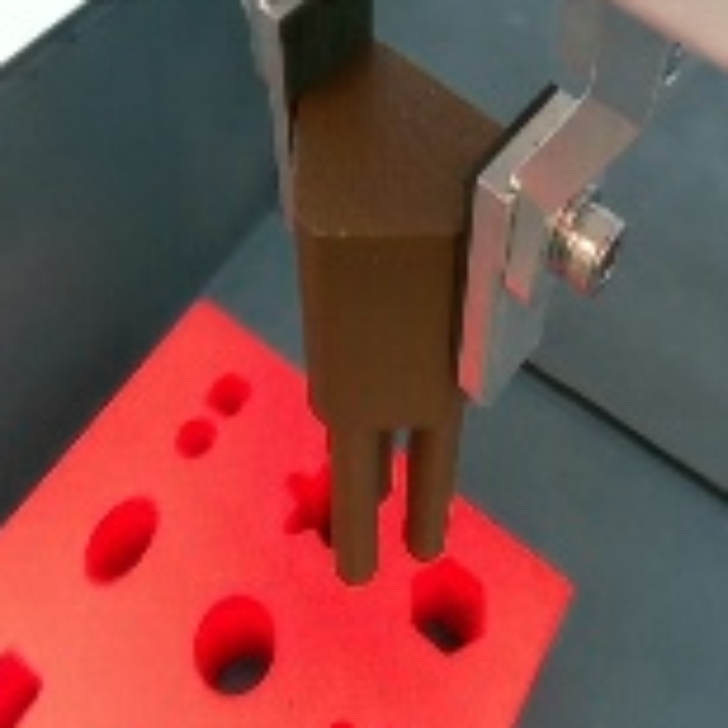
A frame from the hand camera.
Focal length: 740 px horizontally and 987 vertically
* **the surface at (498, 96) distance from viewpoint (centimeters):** 45.6
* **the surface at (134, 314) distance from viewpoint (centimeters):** 44.0
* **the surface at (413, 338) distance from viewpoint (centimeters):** 13.4
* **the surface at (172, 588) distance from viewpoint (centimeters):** 32.7
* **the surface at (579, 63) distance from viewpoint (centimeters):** 10.9
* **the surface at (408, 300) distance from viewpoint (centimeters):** 12.8
